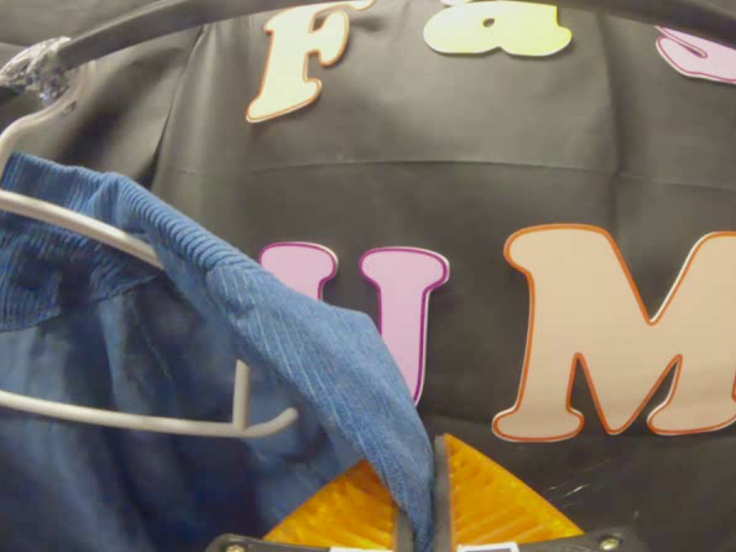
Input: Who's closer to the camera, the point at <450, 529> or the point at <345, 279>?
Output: the point at <450, 529>
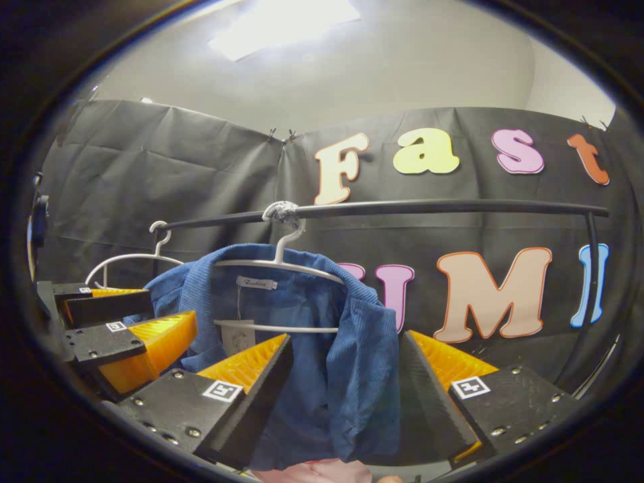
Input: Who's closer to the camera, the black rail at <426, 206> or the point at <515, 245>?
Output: the black rail at <426, 206>
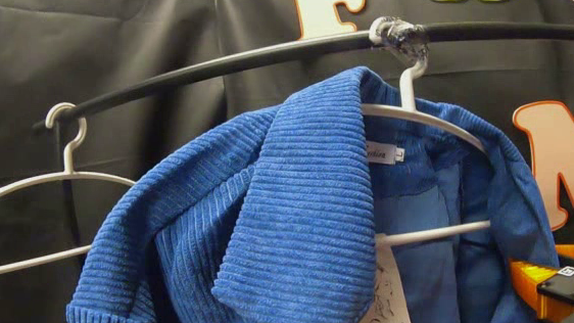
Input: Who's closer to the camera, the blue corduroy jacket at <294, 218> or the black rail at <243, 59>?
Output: the blue corduroy jacket
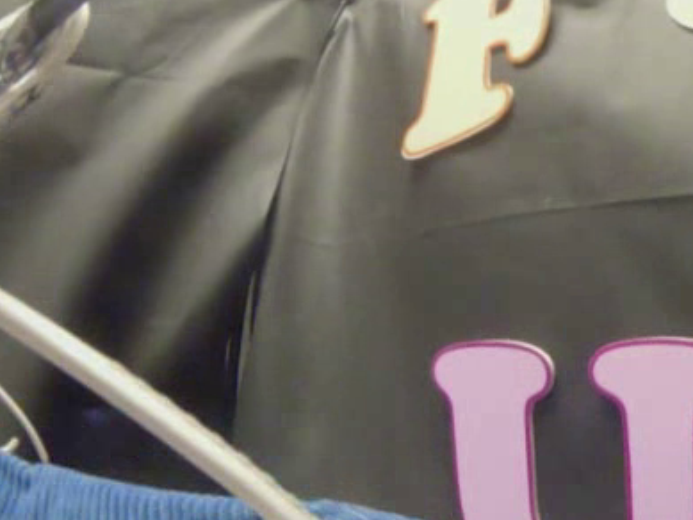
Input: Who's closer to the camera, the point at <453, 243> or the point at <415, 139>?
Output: the point at <453, 243>
